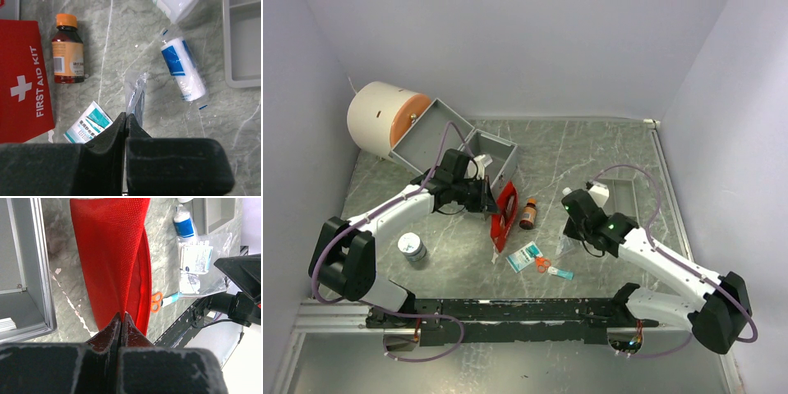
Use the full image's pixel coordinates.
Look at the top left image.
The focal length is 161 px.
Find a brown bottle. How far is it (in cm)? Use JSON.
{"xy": [67, 51], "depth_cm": 22.7}
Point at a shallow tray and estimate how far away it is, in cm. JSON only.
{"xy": [242, 45], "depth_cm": 19.9}
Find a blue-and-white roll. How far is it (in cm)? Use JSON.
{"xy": [181, 67], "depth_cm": 19.7}
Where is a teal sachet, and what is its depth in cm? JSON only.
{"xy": [88, 122], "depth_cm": 28.6}
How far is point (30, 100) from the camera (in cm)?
25.0
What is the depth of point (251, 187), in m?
0.233
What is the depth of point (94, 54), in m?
0.260
